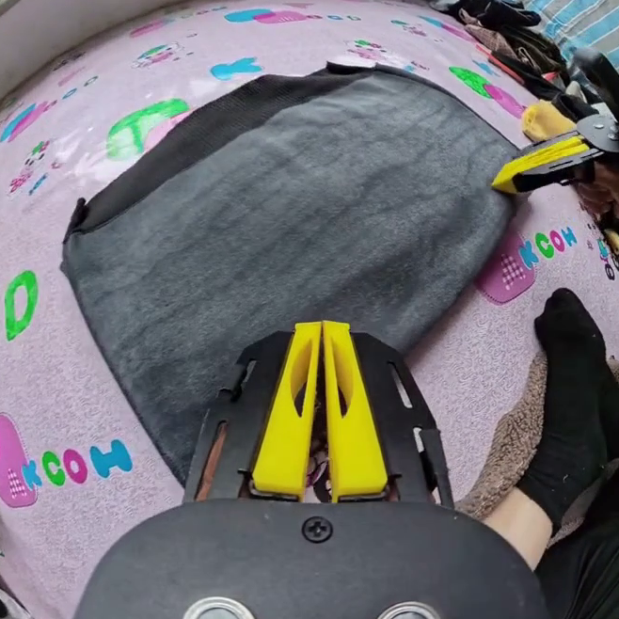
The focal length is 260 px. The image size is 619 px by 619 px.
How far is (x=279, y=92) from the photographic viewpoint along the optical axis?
12.45 inches

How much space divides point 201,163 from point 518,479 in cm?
49.8

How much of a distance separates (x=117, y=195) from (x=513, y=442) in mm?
546

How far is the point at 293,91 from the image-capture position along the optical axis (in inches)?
12.58

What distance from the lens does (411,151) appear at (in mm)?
289

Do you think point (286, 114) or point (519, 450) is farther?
point (286, 114)

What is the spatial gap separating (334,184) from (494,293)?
240 millimetres

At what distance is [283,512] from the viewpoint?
47 mm

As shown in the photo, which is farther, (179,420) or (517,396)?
(517,396)

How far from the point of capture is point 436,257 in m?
0.255

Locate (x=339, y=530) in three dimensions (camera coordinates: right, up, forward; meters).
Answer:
(0.006, -0.046, 0.043)

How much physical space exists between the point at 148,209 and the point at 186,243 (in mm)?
79

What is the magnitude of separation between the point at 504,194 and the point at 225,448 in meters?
0.419

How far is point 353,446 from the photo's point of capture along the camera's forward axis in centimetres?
6.8

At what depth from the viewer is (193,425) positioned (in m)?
0.185

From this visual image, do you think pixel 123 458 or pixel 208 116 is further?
pixel 208 116

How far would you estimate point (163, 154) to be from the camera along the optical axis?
11.06 inches

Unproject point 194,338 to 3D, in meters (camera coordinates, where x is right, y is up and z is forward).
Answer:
(-0.096, -0.023, 0.207)

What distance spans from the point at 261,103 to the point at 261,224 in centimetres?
22.4

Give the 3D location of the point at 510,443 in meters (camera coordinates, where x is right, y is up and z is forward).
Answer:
(0.221, -0.143, 0.214)

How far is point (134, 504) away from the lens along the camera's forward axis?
0.643ft
